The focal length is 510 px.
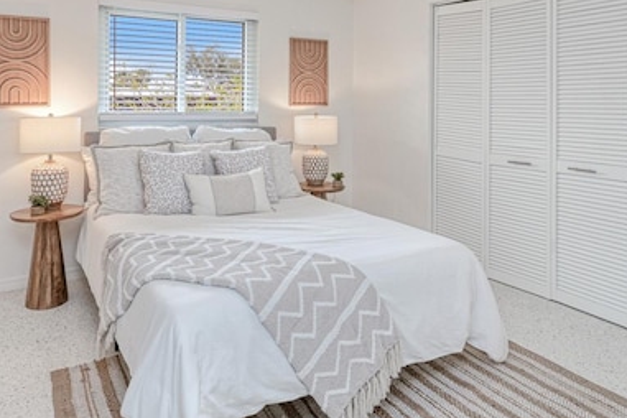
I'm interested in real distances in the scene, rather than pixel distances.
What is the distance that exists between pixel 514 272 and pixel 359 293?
214 centimetres

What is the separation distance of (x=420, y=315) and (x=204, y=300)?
1021 millimetres

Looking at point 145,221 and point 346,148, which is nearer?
point 145,221

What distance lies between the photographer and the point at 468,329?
2.57 m

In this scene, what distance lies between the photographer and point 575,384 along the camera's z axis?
8.49 feet

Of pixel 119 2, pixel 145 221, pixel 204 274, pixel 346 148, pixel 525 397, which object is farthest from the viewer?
pixel 346 148

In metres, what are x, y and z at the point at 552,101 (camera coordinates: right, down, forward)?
(1.56, -0.73, 3.49)

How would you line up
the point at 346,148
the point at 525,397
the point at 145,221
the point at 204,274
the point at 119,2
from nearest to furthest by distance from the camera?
1. the point at 204,274
2. the point at 525,397
3. the point at 145,221
4. the point at 119,2
5. the point at 346,148

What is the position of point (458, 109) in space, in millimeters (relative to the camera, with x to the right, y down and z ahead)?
(1125, -799, 4082)

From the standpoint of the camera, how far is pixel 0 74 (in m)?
3.21

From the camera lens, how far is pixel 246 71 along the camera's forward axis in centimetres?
432

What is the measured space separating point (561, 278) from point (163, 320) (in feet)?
9.25

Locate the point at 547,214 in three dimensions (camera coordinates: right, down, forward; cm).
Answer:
(156, 2, 362)

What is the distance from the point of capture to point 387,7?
4.47 m

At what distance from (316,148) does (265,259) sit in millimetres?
2487

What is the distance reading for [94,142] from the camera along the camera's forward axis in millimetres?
3577

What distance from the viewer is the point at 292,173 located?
12.5 feet

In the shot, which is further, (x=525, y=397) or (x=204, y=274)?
(x=525, y=397)

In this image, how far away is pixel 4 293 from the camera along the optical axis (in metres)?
3.39

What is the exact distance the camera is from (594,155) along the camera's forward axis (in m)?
3.31

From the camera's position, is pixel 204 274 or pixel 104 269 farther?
pixel 104 269

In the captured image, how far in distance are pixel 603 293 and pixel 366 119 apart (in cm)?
237

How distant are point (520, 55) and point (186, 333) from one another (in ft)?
10.0
